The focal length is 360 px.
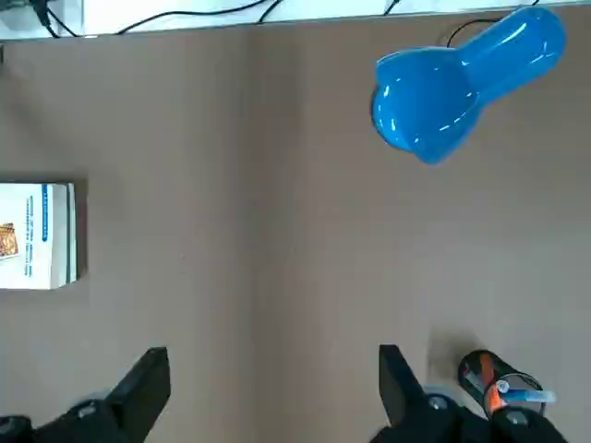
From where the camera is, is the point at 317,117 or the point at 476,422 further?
the point at 317,117

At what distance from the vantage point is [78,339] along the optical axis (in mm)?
618

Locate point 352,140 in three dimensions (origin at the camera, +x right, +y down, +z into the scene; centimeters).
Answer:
(9.4, -13.9, 60.3)

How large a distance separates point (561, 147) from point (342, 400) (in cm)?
56.8

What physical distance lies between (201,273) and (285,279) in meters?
0.144

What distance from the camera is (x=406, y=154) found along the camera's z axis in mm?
602

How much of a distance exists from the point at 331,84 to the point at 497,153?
30.4 centimetres

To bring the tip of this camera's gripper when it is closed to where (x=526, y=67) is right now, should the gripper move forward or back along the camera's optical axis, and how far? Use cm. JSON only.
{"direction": "forward", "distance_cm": 11.4}

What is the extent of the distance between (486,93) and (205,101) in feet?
1.496

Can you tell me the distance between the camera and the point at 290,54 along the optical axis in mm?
602

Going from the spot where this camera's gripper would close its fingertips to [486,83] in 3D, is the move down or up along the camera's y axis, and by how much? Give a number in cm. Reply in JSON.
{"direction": "up", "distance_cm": 16.5}

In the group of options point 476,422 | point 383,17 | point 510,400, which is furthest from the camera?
point 383,17

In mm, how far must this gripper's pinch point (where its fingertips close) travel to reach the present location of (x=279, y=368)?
498

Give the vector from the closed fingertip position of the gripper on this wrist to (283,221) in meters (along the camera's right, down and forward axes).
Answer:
(-0.015, -0.057, 0.452)

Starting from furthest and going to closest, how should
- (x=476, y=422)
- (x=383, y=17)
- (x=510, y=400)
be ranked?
(x=383, y=17) > (x=510, y=400) > (x=476, y=422)

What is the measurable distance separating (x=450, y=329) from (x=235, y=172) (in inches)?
17.86

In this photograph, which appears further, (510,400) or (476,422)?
(510,400)

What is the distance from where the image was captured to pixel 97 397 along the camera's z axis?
2.029 feet

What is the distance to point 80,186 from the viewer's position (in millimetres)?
613

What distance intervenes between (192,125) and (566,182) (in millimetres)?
640

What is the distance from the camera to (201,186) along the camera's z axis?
609 millimetres

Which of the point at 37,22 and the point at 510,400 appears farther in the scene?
the point at 37,22

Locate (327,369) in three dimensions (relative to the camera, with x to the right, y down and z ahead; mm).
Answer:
(52, 251, 611)

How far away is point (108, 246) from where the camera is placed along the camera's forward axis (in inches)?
24.19

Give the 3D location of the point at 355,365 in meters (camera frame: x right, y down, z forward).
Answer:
(0.100, 0.245, 0.611)

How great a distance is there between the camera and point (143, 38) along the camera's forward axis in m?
0.607

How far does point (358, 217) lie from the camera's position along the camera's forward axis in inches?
23.85
